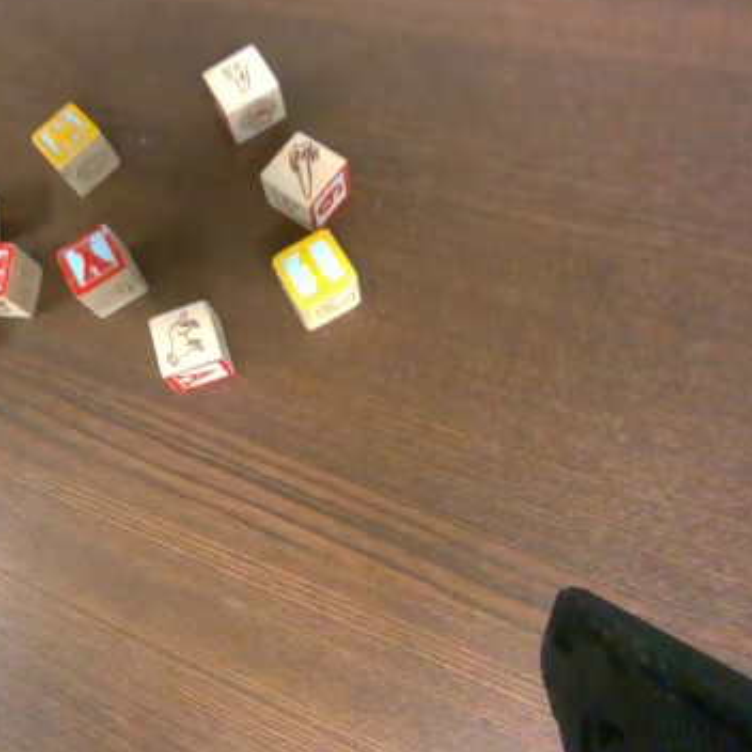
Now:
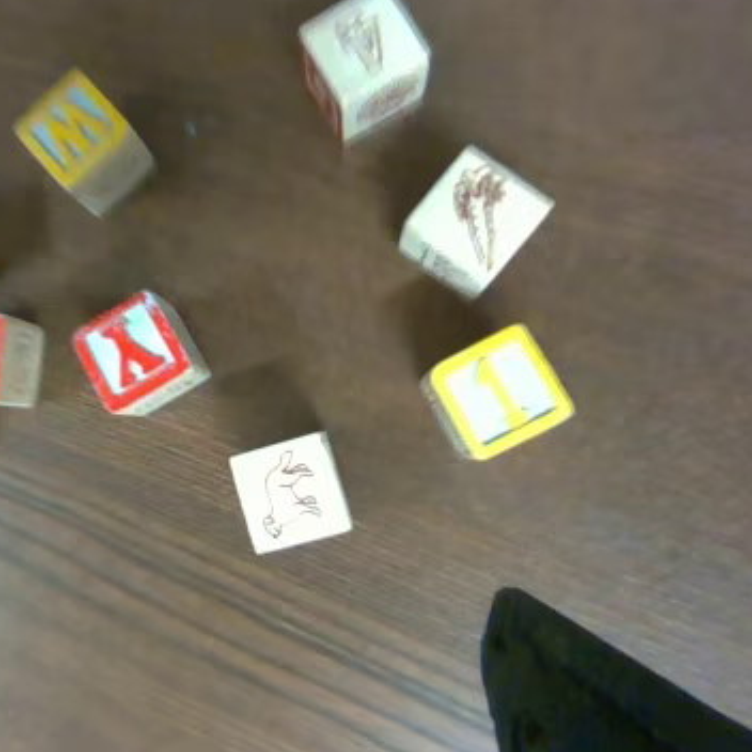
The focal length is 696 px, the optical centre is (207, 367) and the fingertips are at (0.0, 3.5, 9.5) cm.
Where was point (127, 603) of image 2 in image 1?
[85, 441]
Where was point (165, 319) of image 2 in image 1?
[114, 240]
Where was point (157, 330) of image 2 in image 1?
[108, 245]
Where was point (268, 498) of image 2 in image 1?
[170, 342]
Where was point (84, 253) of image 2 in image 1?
[71, 220]
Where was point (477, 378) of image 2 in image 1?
[300, 260]
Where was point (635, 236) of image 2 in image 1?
[417, 190]
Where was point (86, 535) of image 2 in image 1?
[61, 398]
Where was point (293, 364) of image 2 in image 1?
[202, 280]
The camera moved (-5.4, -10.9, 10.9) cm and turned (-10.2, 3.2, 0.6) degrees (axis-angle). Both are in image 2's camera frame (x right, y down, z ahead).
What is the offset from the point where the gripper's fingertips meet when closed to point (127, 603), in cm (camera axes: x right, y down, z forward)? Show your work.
Match in image 1: (85, 441)
Lens distortion: small
Corrected for the turn = (85, 441) rotated by (10.2, -3.2, -0.6) degrees = (45, 318)
Parallax in y = 318 − 603 = -285 px
Pixels from centre = 318 − 367 = -49 px
Depth = (focal length × move down − pixels from centre × move ahead) ÷ parallax = (696 × (-10.9) − (-49) × 10.9) ÷ (-285) = (-7586.4 − (-534.1)) ÷ (-285) = -7052.3 ÷ (-285) = 24.7 cm
Right of the camera = (x − centre x) × depth ÷ focal length = (127 − 207) × 24.7 ÷ 696 = -2.8 cm
Down from the camera = (y − centre y) × depth ÷ focal length = (603 − 367) × 24.7 ÷ 696 = 8.4 cm
From the fingertips = (right, down, depth) − fingertips = (-2.8, 8.4, 24.7) − (0.0, 3.5, 9.5) = (-2.8, 4.9, 15.2) cm
Would the fingertips close on that exact spot? no
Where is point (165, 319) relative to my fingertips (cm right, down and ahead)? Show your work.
Match in image 1: (114, 240)
Lens distortion: small
Corrected for the turn = (114, 240) rotated by (10.2, -3.2, -0.6) degrees = (66, 106)
Parallax in y = 106 − 319 = -213 px
Pixels from centre = 106 − 367 = -261 px
Depth = (focal length × move down − pixels from centre × move ahead) ÷ parallax = (696 × (-10.9) − (-261) × 10.9) ÷ (-213) = (-7586.4 − (-2844.9)) ÷ (-213) = -4741.5 ÷ (-213) = 22.3 cm
Right of the camera = (x − centre x) × depth ÷ focal length = (165 − 207) × 22.3 ÷ 696 = -1.3 cm
Down from the camera = (y − centre y) × depth ÷ focal length = (319 − 367) × 22.3 ÷ 696 = -1.5 cm
From the fingertips = (right, down, depth) − fingertips = (-1.3, -1.5, 22.3) − (0.0, 3.5, 9.5) = (-1.3, -5.0, 12.8) cm
Would the fingertips close on that exact spot? no
